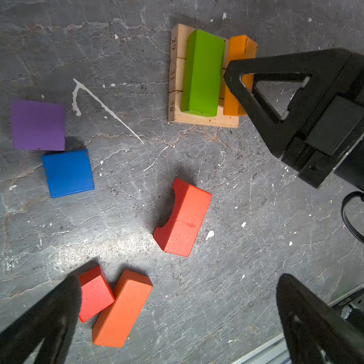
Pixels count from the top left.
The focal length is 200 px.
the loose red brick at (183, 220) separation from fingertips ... 9 centimeters
